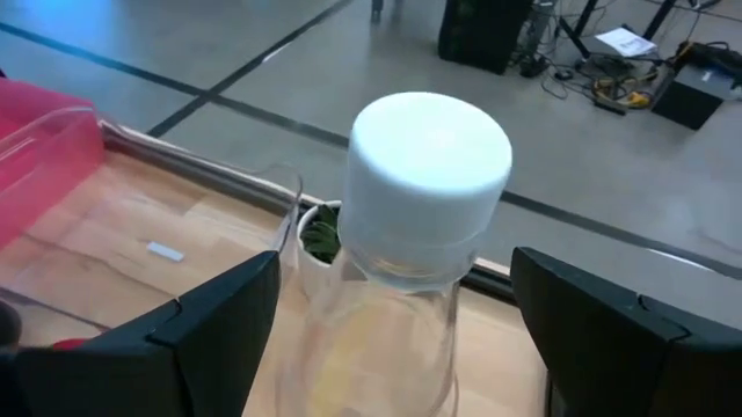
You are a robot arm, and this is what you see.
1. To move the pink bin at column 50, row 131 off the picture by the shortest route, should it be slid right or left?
Left.
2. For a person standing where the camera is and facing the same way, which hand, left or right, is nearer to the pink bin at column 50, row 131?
Left.
